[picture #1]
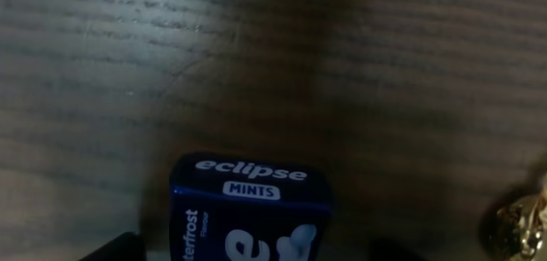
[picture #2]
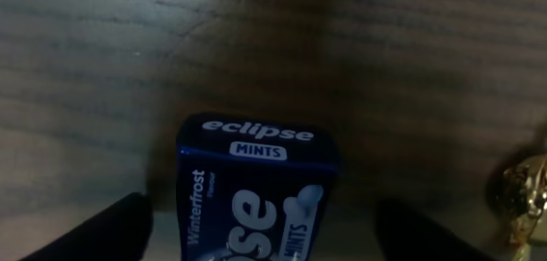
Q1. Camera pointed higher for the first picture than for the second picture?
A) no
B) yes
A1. B

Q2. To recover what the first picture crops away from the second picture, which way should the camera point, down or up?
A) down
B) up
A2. A

